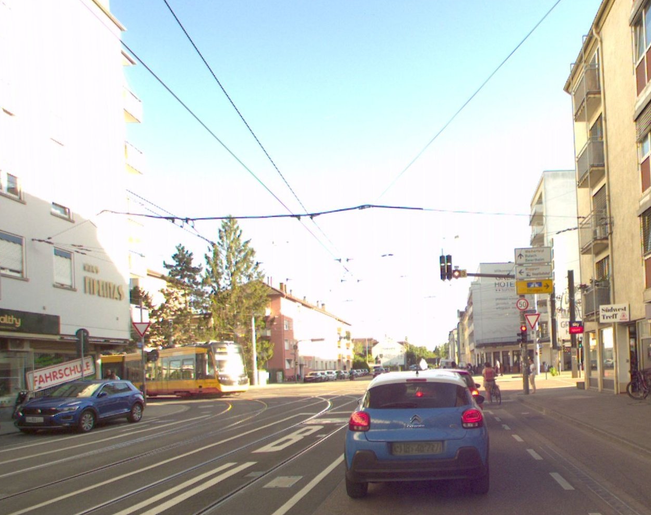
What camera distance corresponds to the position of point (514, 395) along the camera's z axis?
71.5ft

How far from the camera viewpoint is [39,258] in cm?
2287

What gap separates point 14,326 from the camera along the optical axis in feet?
69.5

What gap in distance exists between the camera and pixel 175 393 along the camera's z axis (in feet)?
116

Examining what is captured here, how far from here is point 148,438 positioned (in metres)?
13.3

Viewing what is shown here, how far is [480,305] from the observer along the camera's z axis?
7106 cm

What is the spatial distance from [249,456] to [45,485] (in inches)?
112

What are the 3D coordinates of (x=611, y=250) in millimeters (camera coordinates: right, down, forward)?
(10505, -484, 17216)

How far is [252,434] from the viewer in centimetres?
1259

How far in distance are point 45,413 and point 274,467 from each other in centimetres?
1116

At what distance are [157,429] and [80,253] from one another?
402 inches

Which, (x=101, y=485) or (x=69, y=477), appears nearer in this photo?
(x=101, y=485)

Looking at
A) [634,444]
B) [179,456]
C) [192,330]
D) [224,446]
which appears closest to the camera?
[634,444]

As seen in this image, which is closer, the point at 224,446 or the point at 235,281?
the point at 224,446

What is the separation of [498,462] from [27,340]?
19832mm

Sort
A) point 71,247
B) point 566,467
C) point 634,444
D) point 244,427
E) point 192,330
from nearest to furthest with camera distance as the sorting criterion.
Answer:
point 566,467
point 634,444
point 244,427
point 71,247
point 192,330

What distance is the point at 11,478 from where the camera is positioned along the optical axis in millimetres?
8841

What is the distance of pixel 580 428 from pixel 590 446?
8.20ft

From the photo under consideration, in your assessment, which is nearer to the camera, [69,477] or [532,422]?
[69,477]

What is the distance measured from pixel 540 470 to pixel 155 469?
20.4ft

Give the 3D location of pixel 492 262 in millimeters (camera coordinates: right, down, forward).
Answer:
(24212, 272, 71613)

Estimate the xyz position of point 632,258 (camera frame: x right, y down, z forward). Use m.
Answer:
(10.11, -0.21, 15.20)

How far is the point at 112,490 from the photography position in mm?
7291
